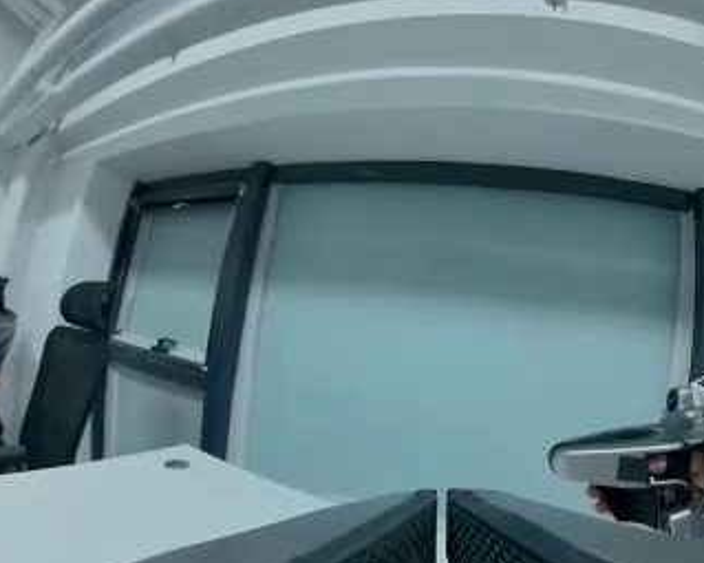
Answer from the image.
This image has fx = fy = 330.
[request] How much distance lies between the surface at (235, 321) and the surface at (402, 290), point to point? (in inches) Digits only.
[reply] 27.1
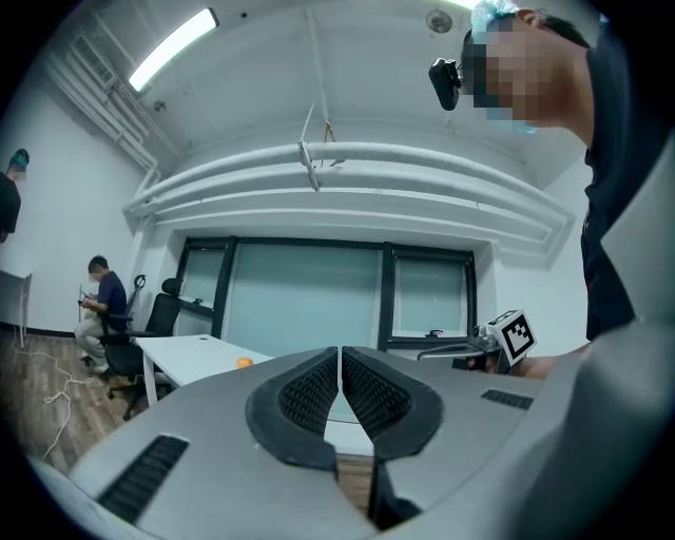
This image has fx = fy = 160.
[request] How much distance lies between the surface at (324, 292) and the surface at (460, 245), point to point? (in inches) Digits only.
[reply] 54.8
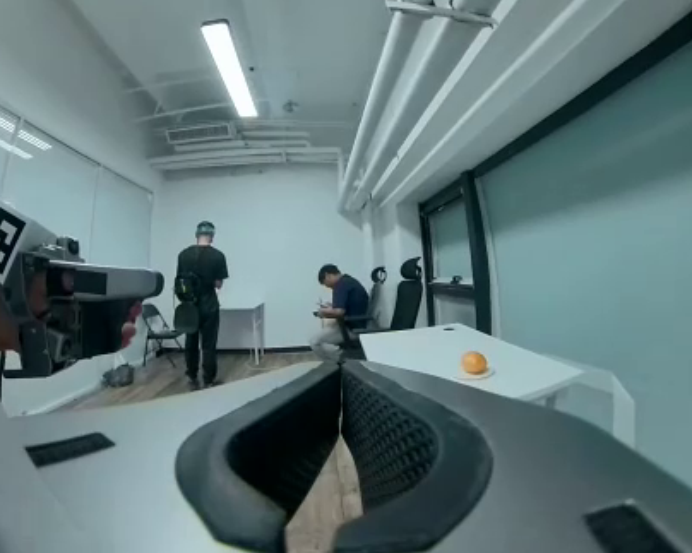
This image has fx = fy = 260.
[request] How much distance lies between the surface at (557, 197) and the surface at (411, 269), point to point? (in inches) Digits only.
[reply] 44.6
